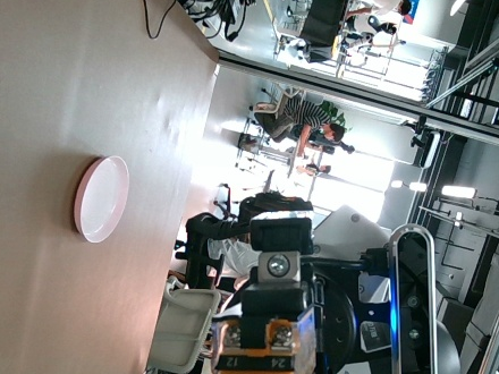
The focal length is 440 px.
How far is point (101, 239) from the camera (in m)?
0.961
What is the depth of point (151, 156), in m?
1.158
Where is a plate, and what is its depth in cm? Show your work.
Pixel: (102, 193)
Endpoints: (90, 242), (111, 157)
Size in pixels = √((111 - 90)² + (242 - 157)²) = 88 px
Physical size ≈ 18.2 cm
Distance from the camera = focal length · physical size / size in pixels = 440 · 18.2 / 88 = 91.0 cm
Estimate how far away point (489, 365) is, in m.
1.377
